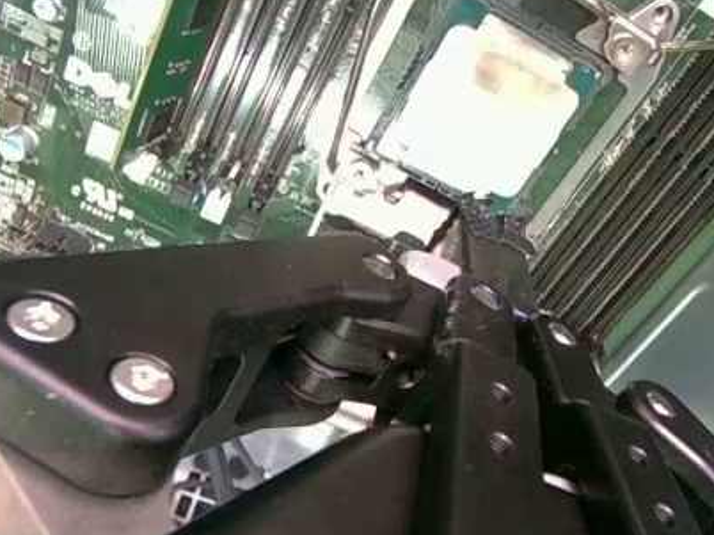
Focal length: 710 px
Prompt: How far is the chip at pixel (485, 109) from me, looking through this camera, in mm? Format: JSON
Response: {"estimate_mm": 200}

Prompt: width of the chip at pixel (485, 109), in mm? Format: JSON
Response: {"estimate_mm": 43}

